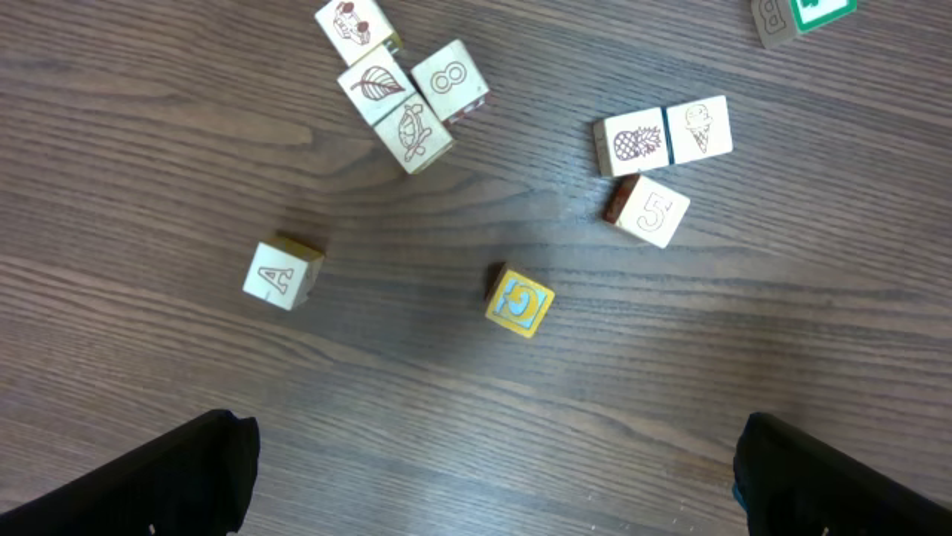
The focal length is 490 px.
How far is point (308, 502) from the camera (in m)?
0.325
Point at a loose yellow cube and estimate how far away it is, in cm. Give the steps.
Pixel: (518, 301)
Edges: (492, 290), (543, 315)
Size in the image = √((543 - 492)² + (315 - 290)²) = 57 px
True size ≈ 3.1 cm
Distance = focal length · true size / size in the image = 490 · 3.1 / 57 = 26.6 cm
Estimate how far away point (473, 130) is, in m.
0.280
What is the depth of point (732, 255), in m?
0.287
